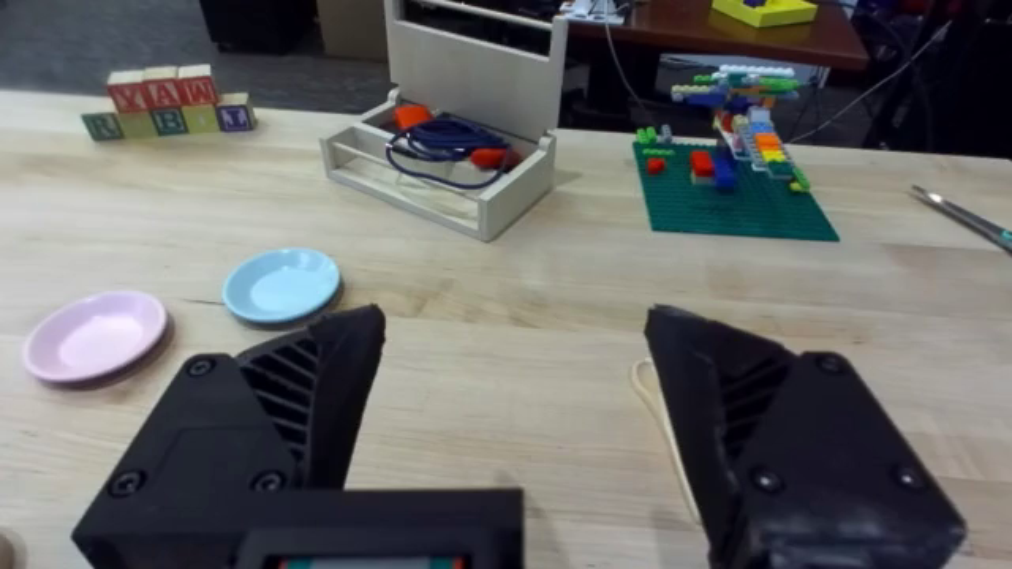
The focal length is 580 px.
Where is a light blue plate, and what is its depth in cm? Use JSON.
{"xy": [282, 283], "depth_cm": 41.9}
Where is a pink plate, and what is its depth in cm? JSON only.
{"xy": [103, 331], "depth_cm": 37.6}
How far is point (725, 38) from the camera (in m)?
1.244
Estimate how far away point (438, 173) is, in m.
0.506
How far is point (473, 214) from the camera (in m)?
0.493
